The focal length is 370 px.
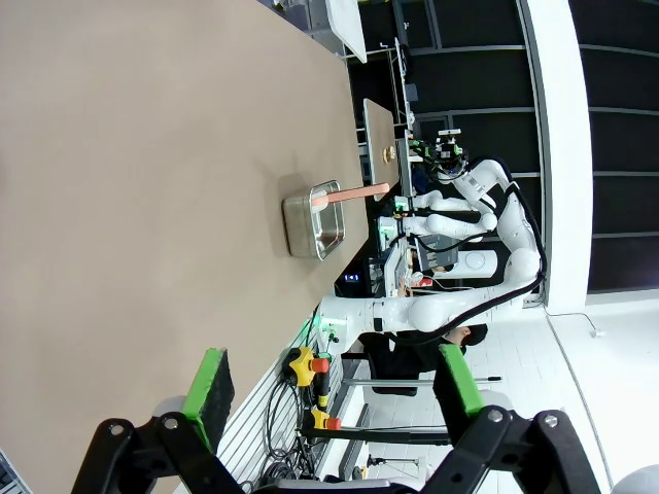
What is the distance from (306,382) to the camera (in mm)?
908

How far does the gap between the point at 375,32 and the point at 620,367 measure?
15.986ft

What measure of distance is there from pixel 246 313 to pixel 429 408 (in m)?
2.669

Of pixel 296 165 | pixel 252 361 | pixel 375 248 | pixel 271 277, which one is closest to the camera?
pixel 252 361

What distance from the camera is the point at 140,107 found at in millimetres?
316

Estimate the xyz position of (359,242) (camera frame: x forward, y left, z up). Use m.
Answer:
(1.126, -0.095, 0.033)

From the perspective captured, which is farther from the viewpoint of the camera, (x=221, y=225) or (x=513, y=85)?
(x=513, y=85)

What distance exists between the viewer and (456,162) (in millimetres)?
1195

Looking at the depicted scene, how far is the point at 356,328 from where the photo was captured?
115.2 centimetres

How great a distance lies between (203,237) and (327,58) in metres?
0.739

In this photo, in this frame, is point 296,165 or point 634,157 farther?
point 634,157

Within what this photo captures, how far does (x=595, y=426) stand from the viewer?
6.924 feet

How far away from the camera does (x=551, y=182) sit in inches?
147.87

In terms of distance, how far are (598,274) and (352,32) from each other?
14.384 feet

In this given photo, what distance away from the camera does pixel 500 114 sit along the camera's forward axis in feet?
13.176

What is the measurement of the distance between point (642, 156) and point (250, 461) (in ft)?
16.703

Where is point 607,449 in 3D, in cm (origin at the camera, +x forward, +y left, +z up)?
(186.7, -199.2, -140.3)

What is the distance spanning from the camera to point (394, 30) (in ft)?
13.987

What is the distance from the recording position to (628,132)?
332.1cm

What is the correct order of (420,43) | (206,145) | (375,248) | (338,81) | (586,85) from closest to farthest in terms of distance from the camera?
(206,145) < (338,81) < (375,248) < (586,85) < (420,43)

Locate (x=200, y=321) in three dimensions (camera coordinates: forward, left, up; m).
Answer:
(0.398, 0.144, -0.077)

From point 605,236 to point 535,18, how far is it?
277.0cm

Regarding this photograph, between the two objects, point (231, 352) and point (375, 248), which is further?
point (375, 248)
